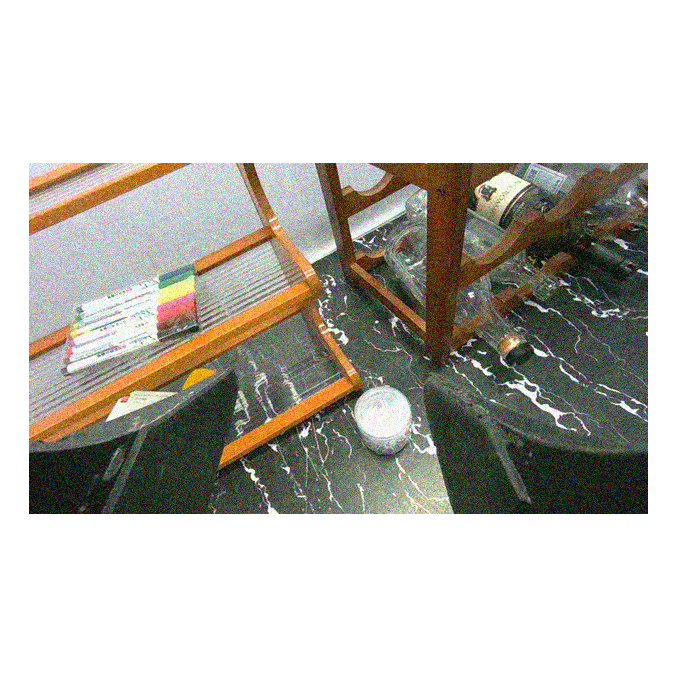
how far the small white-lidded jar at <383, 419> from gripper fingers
19.7 cm
